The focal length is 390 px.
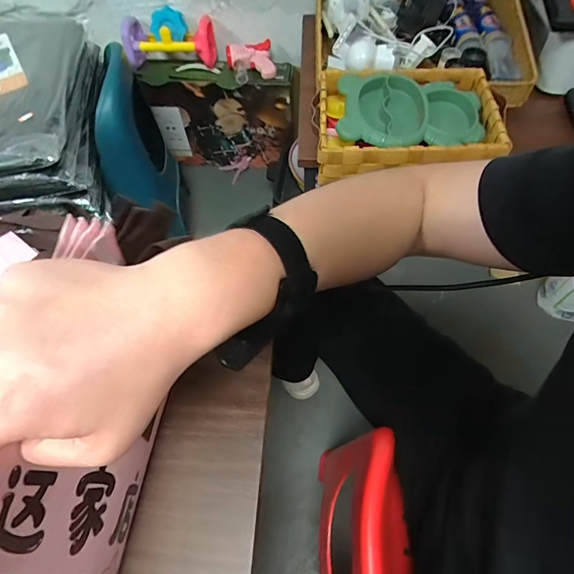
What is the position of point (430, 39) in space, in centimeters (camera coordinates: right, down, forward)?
(32.1, -55.3, 86.6)

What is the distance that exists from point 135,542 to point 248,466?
0.354 ft

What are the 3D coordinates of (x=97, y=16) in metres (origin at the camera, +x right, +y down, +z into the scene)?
(-0.565, -0.805, 1.153)

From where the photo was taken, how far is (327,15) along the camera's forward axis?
97.3 centimetres

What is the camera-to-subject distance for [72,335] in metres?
0.17

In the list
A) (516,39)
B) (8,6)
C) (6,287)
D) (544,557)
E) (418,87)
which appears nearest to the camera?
(6,287)

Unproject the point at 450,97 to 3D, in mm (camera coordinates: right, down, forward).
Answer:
(318, -367, 753)

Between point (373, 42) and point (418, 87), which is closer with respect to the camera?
point (418, 87)

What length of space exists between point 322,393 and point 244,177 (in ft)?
2.62

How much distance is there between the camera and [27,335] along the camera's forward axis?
164mm

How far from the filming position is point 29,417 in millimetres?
156

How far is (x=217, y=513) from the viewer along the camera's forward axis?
0.33 metres

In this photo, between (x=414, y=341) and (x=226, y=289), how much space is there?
1.471 ft

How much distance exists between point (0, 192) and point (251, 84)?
2.488 ft

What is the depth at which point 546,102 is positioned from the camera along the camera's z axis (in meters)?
0.86

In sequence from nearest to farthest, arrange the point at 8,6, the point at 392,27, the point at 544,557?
1. the point at 544,557
2. the point at 392,27
3. the point at 8,6

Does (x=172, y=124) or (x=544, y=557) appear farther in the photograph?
(x=172, y=124)

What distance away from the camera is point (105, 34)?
1190 millimetres

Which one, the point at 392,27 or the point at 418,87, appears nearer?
the point at 418,87

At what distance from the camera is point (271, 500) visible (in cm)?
86.1

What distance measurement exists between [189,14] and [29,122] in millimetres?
663

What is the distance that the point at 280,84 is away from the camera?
3.866 ft

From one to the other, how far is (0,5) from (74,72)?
23.53 inches
